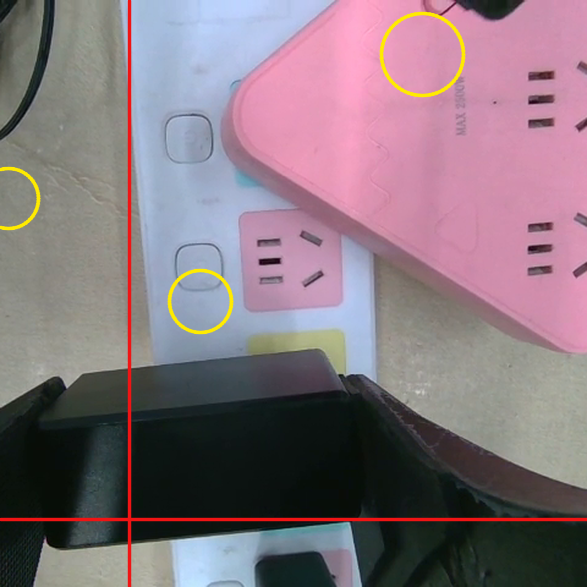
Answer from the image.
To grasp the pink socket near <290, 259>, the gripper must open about 34 millimeters.
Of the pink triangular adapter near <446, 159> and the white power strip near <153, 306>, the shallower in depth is the pink triangular adapter.
